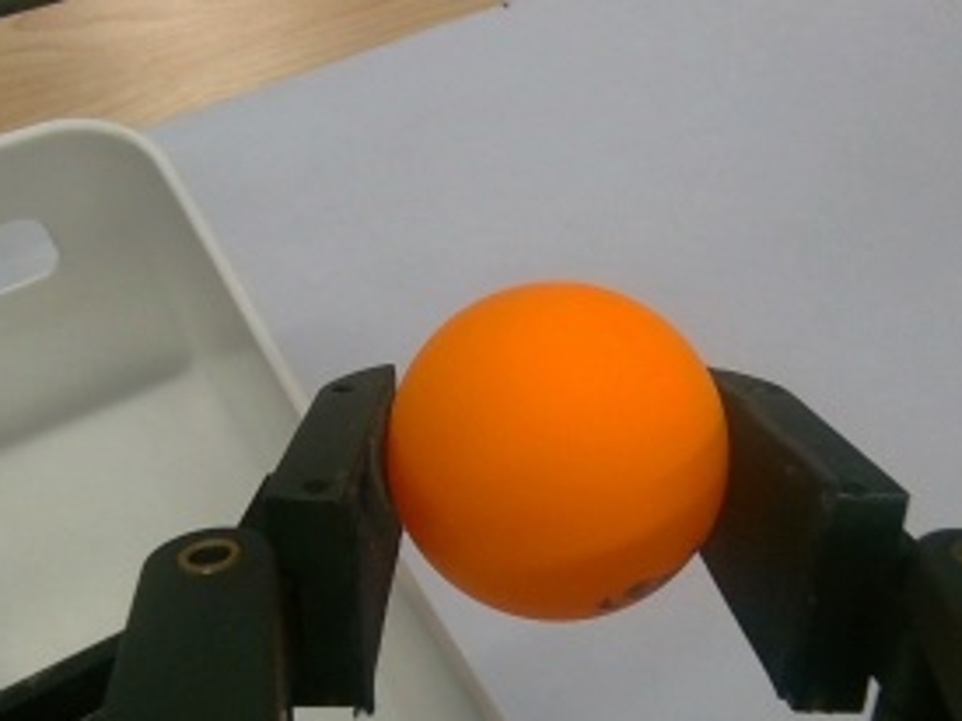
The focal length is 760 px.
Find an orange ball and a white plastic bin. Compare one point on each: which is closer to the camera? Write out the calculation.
Orange ball: pixel (557, 421), depth ≈ 8.5 cm
White plastic bin: pixel (12, 400), depth ≈ 21.9 cm
Compare the depths: 8.5 < 21.9
Closer to the camera: orange ball
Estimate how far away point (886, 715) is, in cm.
7.5
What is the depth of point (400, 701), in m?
0.218
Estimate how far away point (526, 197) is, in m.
0.304
